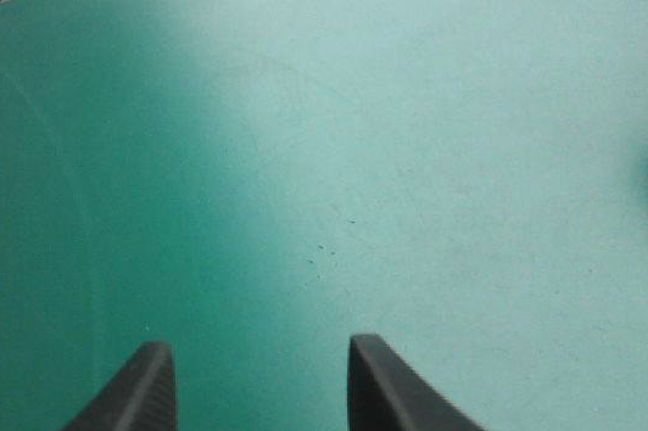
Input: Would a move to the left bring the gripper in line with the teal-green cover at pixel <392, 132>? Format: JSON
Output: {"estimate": false}
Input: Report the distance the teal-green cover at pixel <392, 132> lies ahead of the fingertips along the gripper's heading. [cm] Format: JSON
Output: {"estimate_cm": 35.1}
